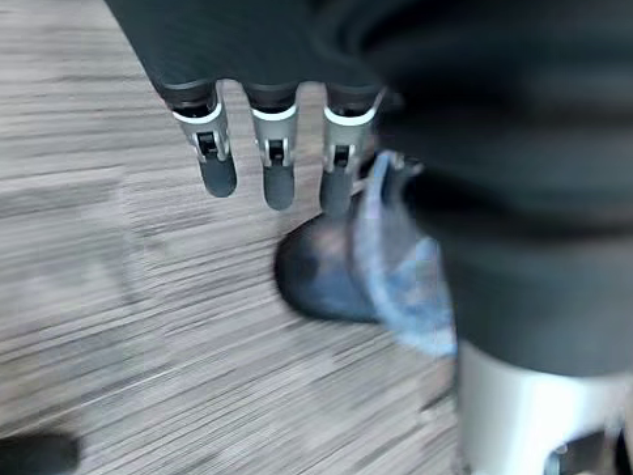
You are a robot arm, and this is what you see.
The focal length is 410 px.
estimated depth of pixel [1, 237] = 48 centimeters
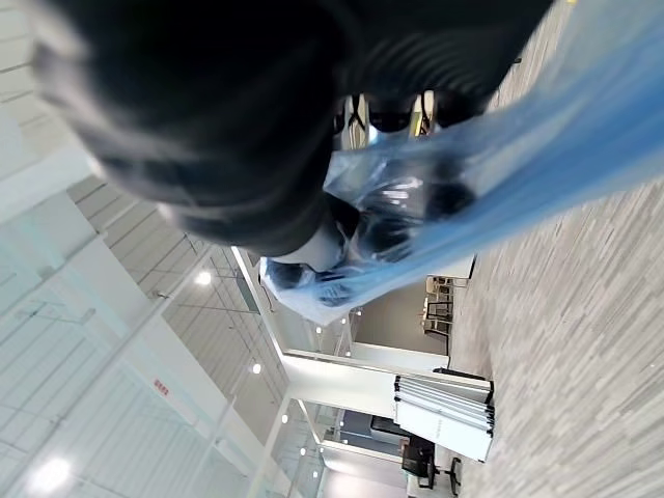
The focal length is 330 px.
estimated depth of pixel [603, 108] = 9 centimeters
